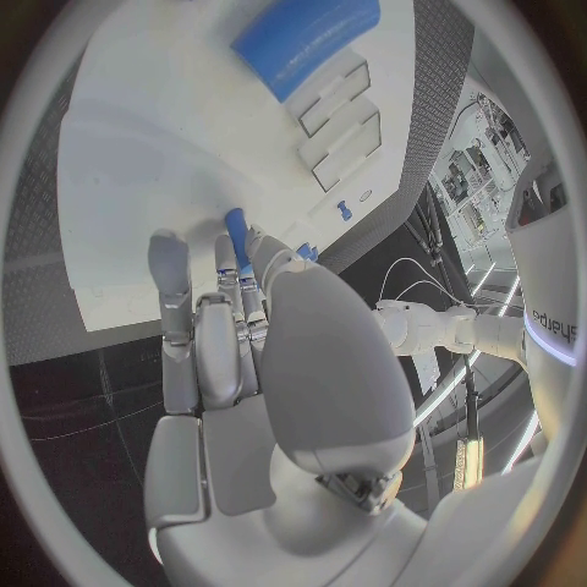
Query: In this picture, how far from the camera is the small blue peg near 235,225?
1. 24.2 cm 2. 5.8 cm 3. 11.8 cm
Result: 3
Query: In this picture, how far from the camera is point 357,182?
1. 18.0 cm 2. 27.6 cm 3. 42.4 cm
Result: 1
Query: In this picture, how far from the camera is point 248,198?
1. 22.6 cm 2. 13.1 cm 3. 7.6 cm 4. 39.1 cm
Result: 2
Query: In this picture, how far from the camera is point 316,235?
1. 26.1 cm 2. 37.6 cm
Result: 1
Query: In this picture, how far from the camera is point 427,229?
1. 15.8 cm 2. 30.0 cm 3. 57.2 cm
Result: 3
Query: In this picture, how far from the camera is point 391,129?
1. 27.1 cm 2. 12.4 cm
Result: 2
